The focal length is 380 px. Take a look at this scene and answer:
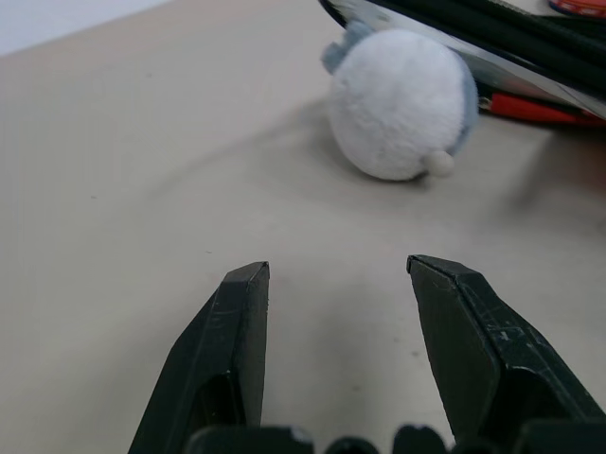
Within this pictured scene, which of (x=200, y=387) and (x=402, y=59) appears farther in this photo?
(x=402, y=59)

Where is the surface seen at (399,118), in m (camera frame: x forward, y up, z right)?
(0.171, 0.051, 0.044)

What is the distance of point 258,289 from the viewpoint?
0.288 ft

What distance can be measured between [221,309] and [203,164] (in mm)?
157

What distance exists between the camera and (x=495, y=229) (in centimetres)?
17.3

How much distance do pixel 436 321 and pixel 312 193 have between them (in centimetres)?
11.7

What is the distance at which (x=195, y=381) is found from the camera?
0.202 ft

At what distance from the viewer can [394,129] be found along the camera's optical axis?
6.85 inches

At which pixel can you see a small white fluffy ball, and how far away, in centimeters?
[402,102], 16.9 centimeters

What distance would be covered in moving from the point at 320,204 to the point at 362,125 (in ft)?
0.14

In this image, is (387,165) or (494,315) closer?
(494,315)

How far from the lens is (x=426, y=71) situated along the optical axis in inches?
6.60

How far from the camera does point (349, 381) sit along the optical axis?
10.3cm

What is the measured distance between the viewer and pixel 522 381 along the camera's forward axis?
0.201 ft

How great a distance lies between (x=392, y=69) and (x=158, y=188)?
0.14m

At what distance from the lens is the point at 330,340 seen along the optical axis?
0.11 m

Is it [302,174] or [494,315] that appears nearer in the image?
[494,315]

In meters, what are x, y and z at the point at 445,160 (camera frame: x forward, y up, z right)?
(0.176, 0.032, 0.067)
